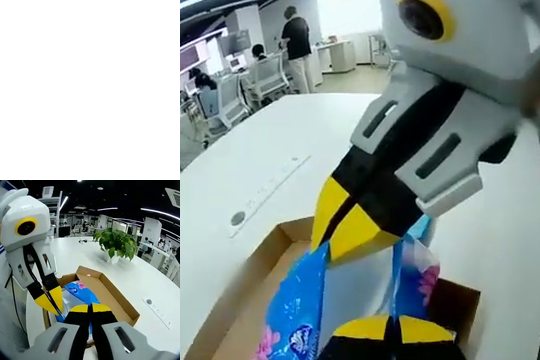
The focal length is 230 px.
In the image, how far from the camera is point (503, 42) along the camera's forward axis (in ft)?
0.207

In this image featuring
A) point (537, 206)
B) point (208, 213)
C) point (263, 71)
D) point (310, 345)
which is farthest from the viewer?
point (263, 71)

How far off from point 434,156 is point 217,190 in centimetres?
64.4

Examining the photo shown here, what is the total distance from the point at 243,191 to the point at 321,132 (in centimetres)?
28.7

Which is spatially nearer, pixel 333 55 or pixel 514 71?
pixel 514 71

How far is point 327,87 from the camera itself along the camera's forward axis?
371.3 centimetres

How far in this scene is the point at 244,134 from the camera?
0.833 meters

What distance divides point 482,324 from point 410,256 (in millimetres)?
210

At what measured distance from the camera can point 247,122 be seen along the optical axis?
36.95 inches

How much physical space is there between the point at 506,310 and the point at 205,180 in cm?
83.1

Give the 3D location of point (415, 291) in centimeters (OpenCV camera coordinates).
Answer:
(2.9, 6.0, 11.1)

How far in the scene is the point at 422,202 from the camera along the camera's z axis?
0.326 ft

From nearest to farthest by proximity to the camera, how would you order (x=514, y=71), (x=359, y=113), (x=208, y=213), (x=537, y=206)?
1. (x=514, y=71)
2. (x=537, y=206)
3. (x=208, y=213)
4. (x=359, y=113)

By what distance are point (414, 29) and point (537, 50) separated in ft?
0.177

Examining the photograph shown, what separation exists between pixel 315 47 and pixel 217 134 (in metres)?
2.420

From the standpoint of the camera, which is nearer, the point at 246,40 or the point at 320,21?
the point at 246,40

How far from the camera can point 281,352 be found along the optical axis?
92mm

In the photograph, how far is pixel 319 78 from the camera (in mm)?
3761

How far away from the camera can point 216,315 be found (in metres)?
0.241

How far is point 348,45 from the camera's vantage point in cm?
410.5

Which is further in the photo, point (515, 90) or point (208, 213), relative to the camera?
point (208, 213)

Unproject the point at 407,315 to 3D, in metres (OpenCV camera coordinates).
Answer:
(0.022, 0.068, 0.099)

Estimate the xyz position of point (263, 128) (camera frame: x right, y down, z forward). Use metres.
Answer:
(-0.376, -0.206, 0.822)
